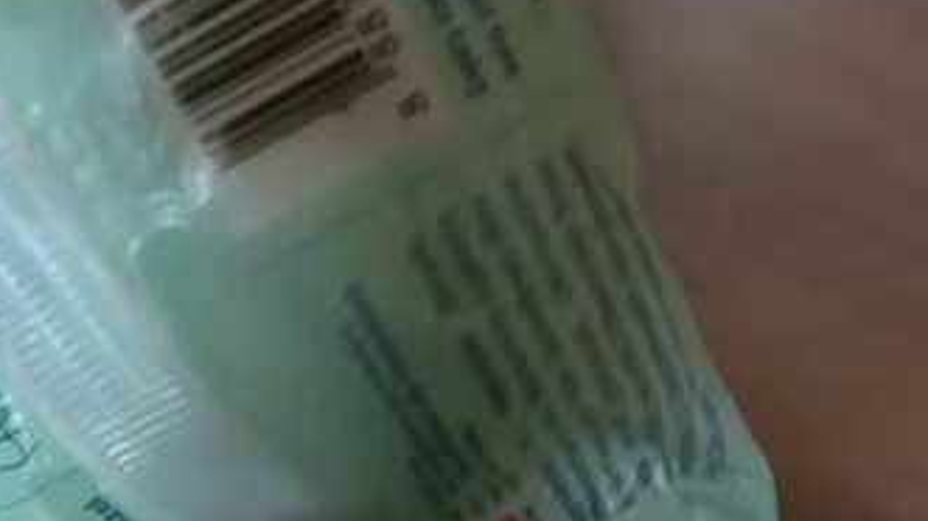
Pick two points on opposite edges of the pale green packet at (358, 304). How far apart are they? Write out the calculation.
Real size ≈ 6.8 cm
Edges: (59, 437), (636, 181)
Size in pixels = sqrt((636 - 59)^2 + (437 - 181)^2) = 631 px
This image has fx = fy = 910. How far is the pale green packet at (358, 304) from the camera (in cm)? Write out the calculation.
Distance from the camera = focal length * real size / size in pixels = 910 * 6.8 / 631 = 9.8 cm
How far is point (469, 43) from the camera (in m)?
0.096
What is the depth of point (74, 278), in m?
0.092
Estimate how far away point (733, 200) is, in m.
0.101
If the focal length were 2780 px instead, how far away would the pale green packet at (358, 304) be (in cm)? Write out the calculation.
Distance from the camera = focal length * real size / size in pixels = 2780 * 6.8 / 631 = 30.0 cm
